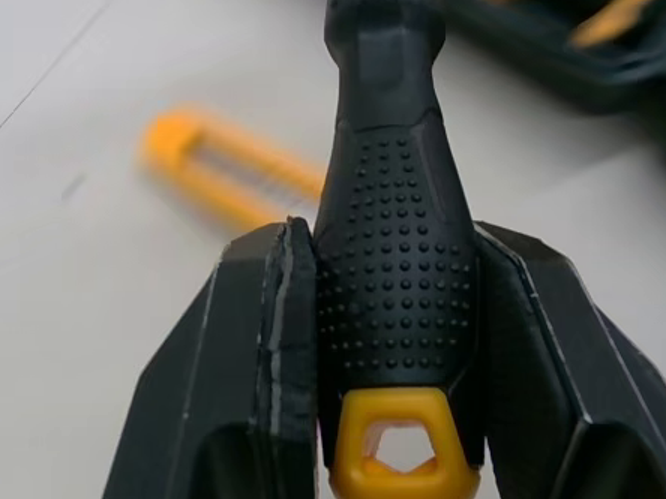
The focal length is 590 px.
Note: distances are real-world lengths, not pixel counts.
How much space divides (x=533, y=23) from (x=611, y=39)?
0.026m

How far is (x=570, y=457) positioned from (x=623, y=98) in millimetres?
165

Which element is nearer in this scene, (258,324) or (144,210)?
(258,324)

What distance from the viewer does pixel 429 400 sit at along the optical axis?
0.069m

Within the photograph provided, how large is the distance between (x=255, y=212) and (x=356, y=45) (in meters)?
0.123

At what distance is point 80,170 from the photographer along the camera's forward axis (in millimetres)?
242

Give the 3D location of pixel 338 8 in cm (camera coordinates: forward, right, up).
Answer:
(10.0, 0.1, 4.1)

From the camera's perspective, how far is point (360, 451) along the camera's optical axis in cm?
7.0

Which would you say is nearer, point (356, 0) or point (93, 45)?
point (356, 0)

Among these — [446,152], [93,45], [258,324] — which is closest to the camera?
[258,324]

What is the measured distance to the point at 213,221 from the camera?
21.9cm

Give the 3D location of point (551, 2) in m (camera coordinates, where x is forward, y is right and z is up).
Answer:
(0.207, 0.077, 0.087)

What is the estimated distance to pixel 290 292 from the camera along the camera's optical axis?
6.8 cm

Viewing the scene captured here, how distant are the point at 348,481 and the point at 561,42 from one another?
171 mm

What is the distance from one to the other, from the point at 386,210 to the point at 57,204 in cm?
19.7

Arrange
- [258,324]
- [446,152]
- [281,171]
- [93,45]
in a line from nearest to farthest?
[258,324]
[446,152]
[281,171]
[93,45]

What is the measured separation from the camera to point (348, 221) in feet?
0.269

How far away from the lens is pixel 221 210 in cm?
21.9

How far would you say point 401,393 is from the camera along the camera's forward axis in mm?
70

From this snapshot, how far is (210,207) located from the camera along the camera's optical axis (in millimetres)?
221

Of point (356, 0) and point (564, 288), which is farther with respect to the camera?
point (356, 0)

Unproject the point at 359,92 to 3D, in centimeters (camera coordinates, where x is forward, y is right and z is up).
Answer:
(9.2, 0.4, 2.4)

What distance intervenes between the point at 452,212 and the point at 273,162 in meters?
0.143
